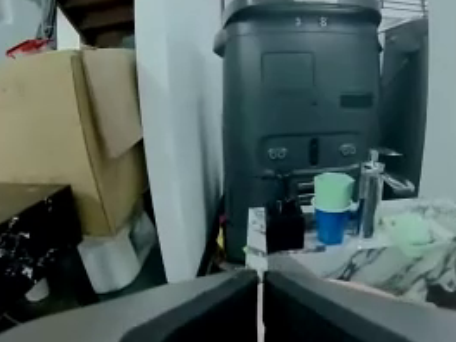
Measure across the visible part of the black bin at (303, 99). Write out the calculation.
Physical span ≈ 51.8 cm
Edges: (223, 125), (379, 125)
Span in pixels = 379 - 223 = 156 px
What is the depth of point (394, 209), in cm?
50.9
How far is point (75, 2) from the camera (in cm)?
181.1
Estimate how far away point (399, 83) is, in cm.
103.2
